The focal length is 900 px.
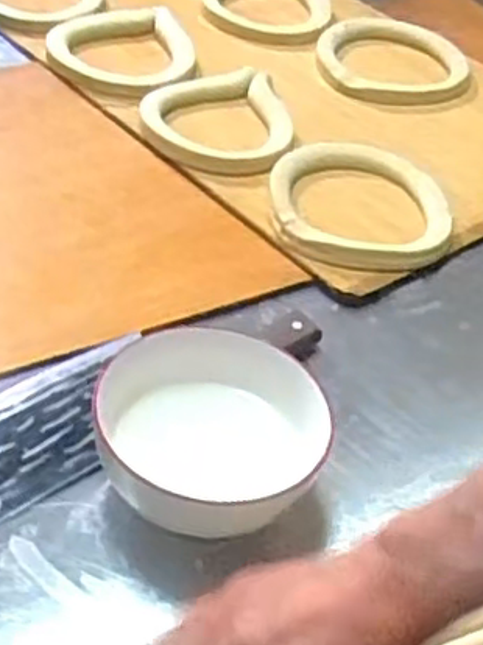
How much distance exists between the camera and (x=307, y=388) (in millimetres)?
543

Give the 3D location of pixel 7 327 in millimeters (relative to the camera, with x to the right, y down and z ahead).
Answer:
(-170, 4, 648)

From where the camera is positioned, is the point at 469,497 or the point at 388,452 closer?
the point at 469,497

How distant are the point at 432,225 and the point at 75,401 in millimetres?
364

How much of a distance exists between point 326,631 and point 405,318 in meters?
0.375

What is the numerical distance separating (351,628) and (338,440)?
22.9cm

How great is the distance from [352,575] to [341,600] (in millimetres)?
14

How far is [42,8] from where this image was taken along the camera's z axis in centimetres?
103.0

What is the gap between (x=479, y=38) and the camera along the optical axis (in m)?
1.114

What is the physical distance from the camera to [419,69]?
3.318 ft

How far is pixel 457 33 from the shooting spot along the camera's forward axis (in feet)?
3.650

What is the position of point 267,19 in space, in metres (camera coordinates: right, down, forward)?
(0.030, -0.363, 1.123)

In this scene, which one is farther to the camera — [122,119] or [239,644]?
[122,119]

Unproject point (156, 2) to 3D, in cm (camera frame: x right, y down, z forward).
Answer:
(-9.8, -36.5, 106.4)

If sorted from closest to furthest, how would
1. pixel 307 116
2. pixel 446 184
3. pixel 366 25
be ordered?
1. pixel 446 184
2. pixel 307 116
3. pixel 366 25

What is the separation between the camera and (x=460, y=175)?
34.16 inches

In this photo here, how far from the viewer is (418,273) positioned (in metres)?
0.746

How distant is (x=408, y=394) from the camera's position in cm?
66.0

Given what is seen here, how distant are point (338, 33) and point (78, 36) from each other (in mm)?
289

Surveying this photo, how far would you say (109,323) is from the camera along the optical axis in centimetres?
67.0

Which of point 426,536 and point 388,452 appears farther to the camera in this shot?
point 388,452

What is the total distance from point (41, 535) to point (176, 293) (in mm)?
238

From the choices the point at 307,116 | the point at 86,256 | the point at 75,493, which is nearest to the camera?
the point at 75,493
